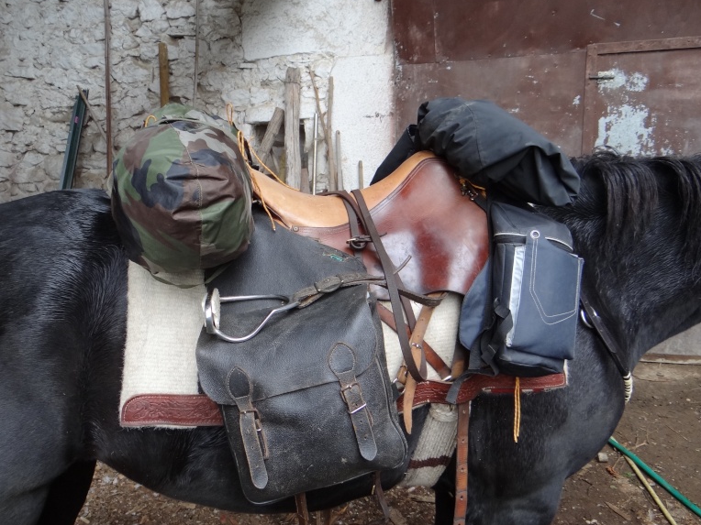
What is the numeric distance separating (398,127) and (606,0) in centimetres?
161

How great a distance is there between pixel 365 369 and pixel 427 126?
735mm

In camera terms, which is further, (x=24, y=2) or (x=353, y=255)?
(x=24, y=2)

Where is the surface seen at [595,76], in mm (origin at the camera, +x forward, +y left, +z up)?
(3234, -1711, 1298)

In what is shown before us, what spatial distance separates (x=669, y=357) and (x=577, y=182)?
3.13 m

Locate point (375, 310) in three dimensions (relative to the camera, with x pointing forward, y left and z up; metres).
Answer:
(1.11, -0.06, -0.11)

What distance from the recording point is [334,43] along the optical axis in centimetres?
369

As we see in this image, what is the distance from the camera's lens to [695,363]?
3.52 m

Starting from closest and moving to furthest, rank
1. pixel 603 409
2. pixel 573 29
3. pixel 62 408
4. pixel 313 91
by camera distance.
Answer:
1. pixel 62 408
2. pixel 603 409
3. pixel 573 29
4. pixel 313 91

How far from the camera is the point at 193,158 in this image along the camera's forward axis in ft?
3.19

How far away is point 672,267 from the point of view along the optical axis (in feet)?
4.47

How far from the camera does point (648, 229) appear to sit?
4.45 feet

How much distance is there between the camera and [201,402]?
1.13m

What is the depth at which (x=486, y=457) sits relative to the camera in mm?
1320

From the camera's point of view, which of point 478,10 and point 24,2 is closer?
point 478,10

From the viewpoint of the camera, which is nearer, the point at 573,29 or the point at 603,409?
the point at 603,409

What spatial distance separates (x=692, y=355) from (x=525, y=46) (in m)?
2.63

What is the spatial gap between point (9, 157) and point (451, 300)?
4865mm

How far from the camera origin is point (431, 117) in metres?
1.35

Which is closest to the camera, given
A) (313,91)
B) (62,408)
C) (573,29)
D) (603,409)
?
(62,408)

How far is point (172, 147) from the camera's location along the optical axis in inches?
38.5

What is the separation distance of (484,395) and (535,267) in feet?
1.33

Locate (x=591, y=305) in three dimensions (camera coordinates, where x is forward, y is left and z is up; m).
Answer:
(1.31, -0.68, -0.12)
